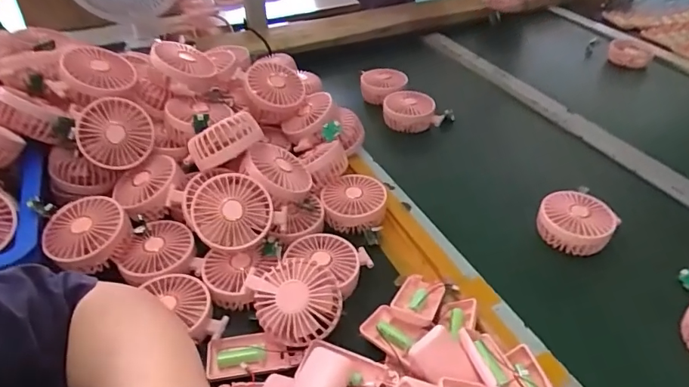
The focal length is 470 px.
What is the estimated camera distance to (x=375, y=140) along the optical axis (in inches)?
35.68

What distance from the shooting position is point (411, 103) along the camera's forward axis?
0.808 meters

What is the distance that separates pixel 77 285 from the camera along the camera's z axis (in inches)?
13.06

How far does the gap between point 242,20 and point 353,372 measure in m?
0.895

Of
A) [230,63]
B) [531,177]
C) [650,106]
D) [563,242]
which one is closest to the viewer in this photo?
[563,242]

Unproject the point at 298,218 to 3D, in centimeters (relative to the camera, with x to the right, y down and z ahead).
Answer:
(-5.9, 3.1, 60.3)

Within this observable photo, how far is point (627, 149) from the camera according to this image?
745 millimetres

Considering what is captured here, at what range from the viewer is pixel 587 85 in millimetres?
1142

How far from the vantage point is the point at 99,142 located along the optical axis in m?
0.580

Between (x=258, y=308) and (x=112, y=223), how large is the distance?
0.646 feet

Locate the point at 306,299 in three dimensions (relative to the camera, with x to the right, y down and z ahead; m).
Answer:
(-0.038, 0.104, 0.464)

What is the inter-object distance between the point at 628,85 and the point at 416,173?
53.2 cm

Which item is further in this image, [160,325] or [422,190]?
[422,190]

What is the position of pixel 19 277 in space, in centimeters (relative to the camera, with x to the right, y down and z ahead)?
(-21.6, 5.6, 31.4)

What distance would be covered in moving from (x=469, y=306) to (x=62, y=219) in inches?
18.03

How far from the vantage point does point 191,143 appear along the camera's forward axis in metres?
0.565

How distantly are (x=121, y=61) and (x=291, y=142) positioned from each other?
0.251 meters

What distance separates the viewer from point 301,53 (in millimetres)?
1033

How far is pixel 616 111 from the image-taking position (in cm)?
110.7

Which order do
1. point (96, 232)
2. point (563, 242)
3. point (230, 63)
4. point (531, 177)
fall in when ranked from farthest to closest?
point (531, 177)
point (230, 63)
point (563, 242)
point (96, 232)

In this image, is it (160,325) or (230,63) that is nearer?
(160,325)

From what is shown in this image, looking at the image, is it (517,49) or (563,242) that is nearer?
(563,242)

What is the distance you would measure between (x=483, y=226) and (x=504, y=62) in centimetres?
57.1
